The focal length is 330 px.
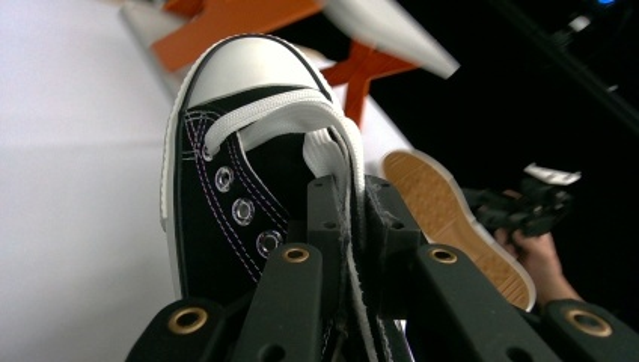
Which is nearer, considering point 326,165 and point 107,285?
point 326,165

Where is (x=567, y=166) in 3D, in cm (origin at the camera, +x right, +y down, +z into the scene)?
(90.9, -5.0, 117.9)

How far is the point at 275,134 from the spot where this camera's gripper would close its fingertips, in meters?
0.037

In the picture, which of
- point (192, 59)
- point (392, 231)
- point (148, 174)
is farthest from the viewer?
point (192, 59)

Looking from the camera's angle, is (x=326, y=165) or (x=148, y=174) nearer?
(x=326, y=165)

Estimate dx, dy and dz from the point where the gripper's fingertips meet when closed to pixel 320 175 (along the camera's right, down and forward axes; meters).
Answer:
(-0.010, -0.008, 0.011)

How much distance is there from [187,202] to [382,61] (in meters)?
0.383

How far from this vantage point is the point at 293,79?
5.60 inches

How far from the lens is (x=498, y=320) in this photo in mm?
53

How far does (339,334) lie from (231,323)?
0.113 feet

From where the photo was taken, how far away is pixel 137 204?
220 millimetres

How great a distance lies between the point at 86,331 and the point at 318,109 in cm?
15.7

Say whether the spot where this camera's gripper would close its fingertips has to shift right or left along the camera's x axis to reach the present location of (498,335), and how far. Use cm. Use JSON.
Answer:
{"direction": "right", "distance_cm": 1.7}

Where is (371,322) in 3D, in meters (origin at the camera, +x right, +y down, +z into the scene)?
(0.013, 0.036, 0.082)

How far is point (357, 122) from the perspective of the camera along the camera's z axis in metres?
0.463

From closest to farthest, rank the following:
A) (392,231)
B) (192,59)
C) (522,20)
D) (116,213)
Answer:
(392,231) → (116,213) → (192,59) → (522,20)

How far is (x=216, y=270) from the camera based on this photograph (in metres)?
0.104

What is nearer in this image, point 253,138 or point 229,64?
point 253,138

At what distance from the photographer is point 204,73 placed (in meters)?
0.138

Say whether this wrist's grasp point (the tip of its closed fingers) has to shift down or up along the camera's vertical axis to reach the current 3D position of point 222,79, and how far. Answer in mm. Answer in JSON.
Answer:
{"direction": "up", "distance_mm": 49}

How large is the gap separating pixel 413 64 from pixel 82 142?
0.361 meters

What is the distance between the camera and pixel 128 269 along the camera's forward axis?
19.0 cm

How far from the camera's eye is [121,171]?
0.750ft

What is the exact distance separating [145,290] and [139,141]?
12.3cm

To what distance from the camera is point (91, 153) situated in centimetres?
22.3

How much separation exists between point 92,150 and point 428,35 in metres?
1.426

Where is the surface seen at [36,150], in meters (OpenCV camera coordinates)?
(-0.175, -0.019, 0.201)
